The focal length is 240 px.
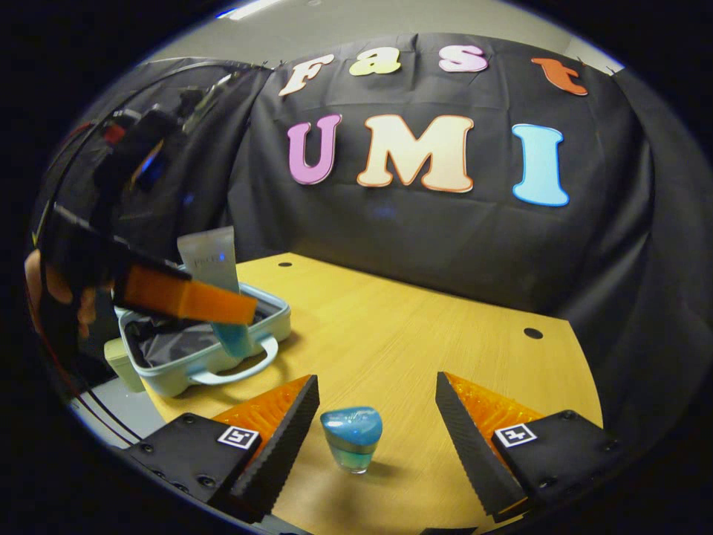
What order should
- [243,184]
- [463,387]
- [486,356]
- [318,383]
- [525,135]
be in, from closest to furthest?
1. [463,387]
2. [318,383]
3. [486,356]
4. [525,135]
5. [243,184]

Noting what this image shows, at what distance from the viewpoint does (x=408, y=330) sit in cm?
50.9

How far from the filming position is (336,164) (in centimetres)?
81.6

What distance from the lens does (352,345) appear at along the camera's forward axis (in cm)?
45.5

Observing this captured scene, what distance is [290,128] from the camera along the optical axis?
0.887 meters

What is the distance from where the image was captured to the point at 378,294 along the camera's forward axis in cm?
69.0

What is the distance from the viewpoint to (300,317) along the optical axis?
0.552 metres

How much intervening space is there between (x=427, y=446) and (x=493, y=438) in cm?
24.5

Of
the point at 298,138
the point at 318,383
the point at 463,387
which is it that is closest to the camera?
the point at 463,387

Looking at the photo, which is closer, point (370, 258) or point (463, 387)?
point (463, 387)

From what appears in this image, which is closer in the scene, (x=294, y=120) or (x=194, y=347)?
(x=194, y=347)

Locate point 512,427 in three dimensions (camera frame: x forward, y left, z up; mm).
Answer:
(61, -63, -76)

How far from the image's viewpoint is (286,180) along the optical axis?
93.9 cm

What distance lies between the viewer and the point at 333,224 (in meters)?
0.876

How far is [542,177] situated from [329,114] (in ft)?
2.731

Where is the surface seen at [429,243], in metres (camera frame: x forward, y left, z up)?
(0.727, -0.231, 0.088)

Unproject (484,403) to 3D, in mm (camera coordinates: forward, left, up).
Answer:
(94, -66, -82)

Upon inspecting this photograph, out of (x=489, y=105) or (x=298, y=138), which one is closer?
(x=489, y=105)

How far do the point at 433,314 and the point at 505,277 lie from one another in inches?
11.13

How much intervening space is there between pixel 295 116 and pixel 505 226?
1016 mm

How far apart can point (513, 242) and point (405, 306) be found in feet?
1.284

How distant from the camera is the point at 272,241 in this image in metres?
1.082

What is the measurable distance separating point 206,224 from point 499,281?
1326mm
